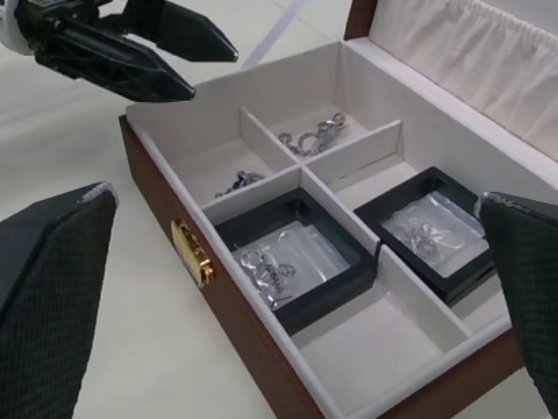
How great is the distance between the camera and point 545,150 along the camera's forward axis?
289 millimetres

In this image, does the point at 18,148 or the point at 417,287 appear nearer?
the point at 417,287

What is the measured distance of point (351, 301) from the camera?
28.1cm

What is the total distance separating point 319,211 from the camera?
11.96 inches

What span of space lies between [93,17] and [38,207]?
0.770 ft

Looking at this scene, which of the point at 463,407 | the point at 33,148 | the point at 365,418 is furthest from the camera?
the point at 33,148

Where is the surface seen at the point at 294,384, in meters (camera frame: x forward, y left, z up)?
(0.210, -0.006, -0.066)

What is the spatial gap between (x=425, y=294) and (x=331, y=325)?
0.05 meters

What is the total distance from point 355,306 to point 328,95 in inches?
6.83

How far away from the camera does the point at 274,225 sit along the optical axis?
12.10 inches

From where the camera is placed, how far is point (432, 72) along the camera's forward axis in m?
0.34

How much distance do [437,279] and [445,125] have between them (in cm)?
9.6

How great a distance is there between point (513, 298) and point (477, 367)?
5.18 inches

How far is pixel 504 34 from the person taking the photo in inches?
11.53

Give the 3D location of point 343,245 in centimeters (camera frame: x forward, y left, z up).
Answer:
(29.1, -3.4, -1.9)

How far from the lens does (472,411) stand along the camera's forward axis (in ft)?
0.81

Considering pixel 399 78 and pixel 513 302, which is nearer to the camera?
pixel 513 302

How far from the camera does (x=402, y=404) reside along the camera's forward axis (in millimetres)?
196

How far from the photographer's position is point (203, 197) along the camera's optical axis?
335mm

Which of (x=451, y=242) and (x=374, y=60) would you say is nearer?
(x=451, y=242)

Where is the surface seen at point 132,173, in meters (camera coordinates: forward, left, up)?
(0.345, 0.096, 0.024)

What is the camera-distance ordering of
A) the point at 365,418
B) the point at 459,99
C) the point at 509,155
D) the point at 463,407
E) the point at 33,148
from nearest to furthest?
the point at 365,418
the point at 463,407
the point at 509,155
the point at 459,99
the point at 33,148

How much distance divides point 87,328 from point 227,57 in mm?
258
